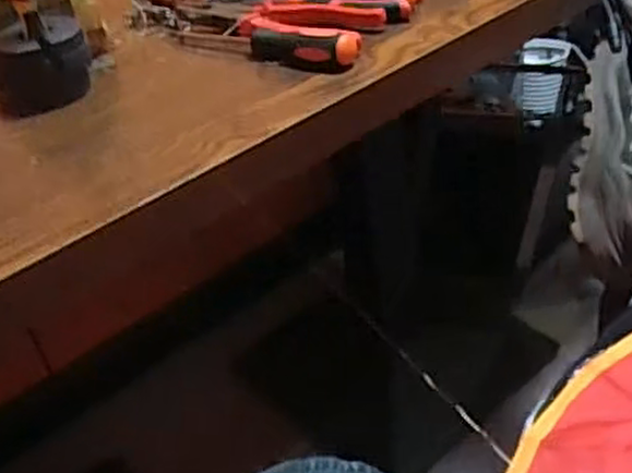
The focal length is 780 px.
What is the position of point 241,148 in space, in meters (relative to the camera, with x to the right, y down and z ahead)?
(-0.048, -0.057, 0.509)

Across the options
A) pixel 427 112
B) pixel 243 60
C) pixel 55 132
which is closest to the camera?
pixel 55 132

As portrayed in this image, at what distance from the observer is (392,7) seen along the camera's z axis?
25.07 inches

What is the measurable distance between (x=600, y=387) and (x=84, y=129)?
39.1 centimetres

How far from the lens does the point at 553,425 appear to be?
46.5 centimetres

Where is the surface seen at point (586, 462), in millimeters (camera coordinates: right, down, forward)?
(149, 125, 425)

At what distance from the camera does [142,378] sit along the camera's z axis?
134.0cm

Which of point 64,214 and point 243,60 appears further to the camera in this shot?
point 243,60

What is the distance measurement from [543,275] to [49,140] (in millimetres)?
968

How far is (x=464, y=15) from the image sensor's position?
2.092 feet

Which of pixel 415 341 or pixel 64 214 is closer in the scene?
pixel 64 214

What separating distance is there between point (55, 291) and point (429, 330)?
0.583 metres

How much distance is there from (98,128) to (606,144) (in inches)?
17.79

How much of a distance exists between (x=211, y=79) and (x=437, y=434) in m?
0.774

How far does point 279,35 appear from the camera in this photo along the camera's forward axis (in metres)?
0.598

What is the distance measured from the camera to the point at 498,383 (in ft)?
3.837

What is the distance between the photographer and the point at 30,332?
3.965ft

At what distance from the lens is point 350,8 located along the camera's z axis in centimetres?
63.8

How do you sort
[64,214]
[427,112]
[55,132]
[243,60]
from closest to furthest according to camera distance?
[64,214]
[55,132]
[243,60]
[427,112]

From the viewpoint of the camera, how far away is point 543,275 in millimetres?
1322

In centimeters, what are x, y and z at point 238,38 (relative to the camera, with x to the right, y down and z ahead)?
(-6.4, -16.5, 65.5)

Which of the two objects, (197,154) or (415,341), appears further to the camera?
(415,341)

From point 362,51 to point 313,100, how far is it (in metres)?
0.079
